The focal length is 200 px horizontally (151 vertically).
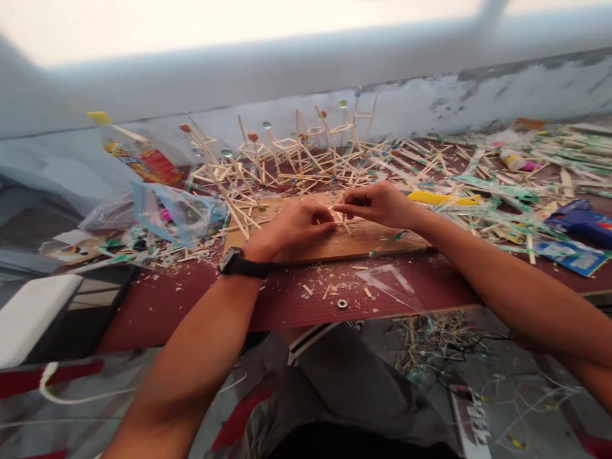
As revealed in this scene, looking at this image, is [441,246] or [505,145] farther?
[505,145]

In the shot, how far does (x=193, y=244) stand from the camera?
1.289ft

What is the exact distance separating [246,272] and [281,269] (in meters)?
0.084

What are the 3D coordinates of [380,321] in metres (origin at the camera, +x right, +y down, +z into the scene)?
(0.371, 0.610, 0.964)

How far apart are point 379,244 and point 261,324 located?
8.80 inches

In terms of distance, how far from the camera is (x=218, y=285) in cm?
24.2

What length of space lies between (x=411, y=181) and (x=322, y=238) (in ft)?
0.926

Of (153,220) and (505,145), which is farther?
(505,145)

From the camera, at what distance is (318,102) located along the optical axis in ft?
1.767

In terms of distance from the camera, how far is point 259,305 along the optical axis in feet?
0.951

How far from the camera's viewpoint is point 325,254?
0.311 m

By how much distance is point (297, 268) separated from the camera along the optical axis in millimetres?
322

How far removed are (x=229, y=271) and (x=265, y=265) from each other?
0.044 meters

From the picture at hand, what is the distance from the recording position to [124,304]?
1.095ft

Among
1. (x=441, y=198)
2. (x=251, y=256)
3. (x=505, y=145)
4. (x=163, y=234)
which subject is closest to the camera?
(x=251, y=256)

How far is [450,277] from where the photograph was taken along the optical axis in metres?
0.272

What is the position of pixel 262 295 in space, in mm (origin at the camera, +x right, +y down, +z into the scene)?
(-62, 130, 300)

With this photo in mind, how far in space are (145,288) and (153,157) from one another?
1.305ft

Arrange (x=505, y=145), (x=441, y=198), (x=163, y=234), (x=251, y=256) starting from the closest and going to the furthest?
(x=251, y=256), (x=441, y=198), (x=163, y=234), (x=505, y=145)

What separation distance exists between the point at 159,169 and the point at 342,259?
538 mm

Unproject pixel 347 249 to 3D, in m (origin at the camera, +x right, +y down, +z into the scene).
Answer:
(0.066, 0.043, 0.309)

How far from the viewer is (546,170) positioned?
1.376 feet

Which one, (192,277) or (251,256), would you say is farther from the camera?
(192,277)
